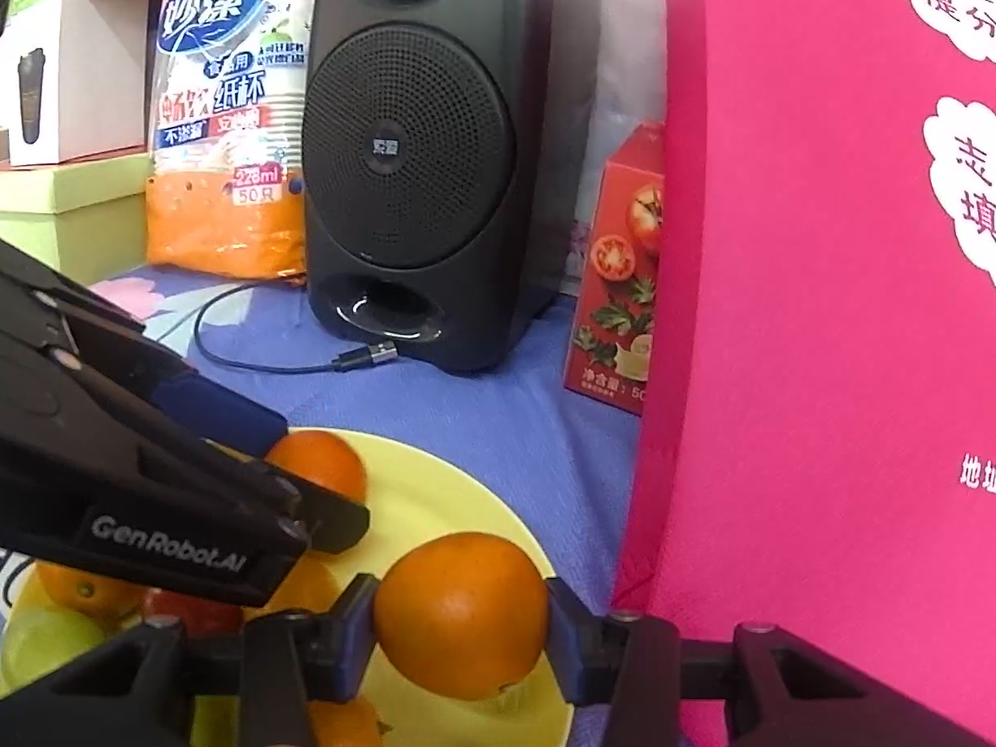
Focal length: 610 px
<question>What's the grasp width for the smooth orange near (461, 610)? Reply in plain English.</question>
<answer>Just about 36 millimeters.</answer>
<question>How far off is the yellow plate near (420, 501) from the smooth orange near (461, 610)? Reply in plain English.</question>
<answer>Straight line: 107 millimeters.</answer>
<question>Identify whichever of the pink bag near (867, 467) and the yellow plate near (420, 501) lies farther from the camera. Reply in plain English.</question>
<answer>The yellow plate sits farther back.</answer>
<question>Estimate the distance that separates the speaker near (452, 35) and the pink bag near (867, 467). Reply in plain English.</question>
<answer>About 225 millimeters apart.</answer>
